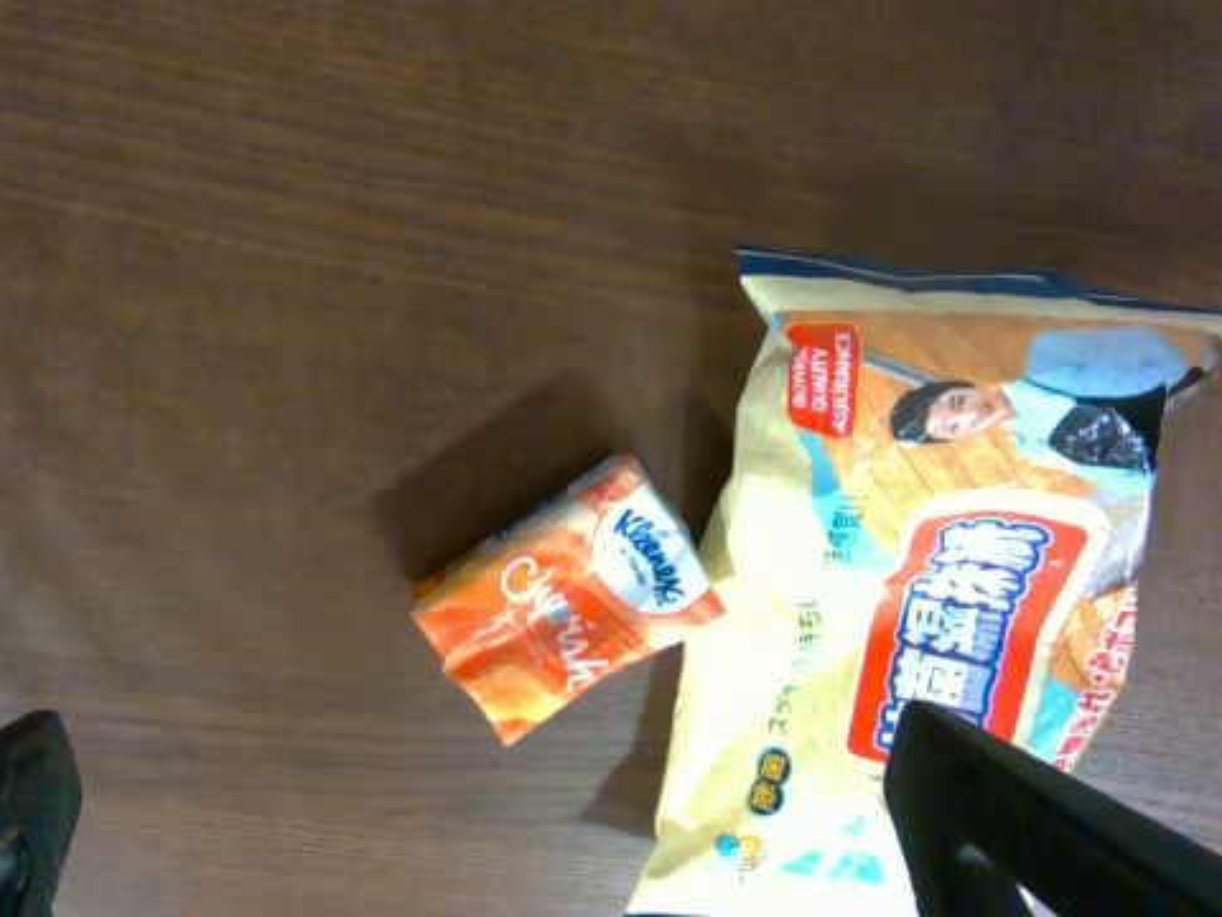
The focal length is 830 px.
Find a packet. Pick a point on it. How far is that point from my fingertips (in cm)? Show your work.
Where the fingertips would meet: pixel (479, 752), depth: about 9.5 cm
Packet: pixel (930, 526), depth: about 21.9 cm
Forward = object depth - fingertip depth = 21.9 - 9.5 = 12.4 cm
Right of the fingertips: about 11.9 cm
Down from the fingertips: about -1.6 cm
Distance = sqrt(forward^2 + right^2 + down^2) = sqrt(12.4^2 + 11.9^2 + (-1.6)^2) = 17.3 cm
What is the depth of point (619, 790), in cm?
27.3
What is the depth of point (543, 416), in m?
0.247
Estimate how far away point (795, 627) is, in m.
0.243
